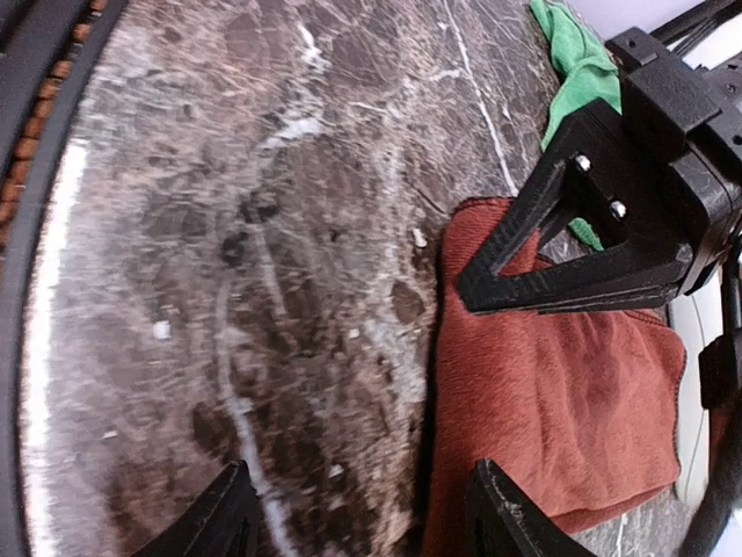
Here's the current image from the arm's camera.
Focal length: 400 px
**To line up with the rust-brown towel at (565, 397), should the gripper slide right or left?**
Right

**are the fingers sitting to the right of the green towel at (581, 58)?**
No

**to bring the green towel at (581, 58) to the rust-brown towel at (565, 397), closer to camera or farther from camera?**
Closer

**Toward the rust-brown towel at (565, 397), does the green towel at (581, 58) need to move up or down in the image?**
Down

